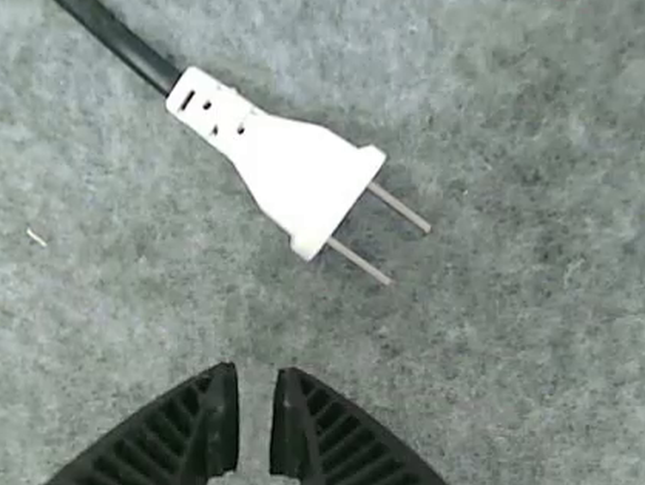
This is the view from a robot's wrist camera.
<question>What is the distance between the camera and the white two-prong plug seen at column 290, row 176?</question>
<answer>about 13 centimeters</answer>
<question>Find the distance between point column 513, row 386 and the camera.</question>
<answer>about 15 centimeters</answer>
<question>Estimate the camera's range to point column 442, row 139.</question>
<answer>about 14 centimeters</answer>
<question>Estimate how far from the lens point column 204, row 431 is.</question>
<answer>about 11 centimeters</answer>
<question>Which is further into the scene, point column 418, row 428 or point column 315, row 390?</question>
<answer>point column 418, row 428</answer>
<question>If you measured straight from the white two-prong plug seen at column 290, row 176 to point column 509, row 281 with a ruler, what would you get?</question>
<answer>about 5 centimeters</answer>
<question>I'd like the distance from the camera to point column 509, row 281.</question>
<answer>about 15 centimeters</answer>
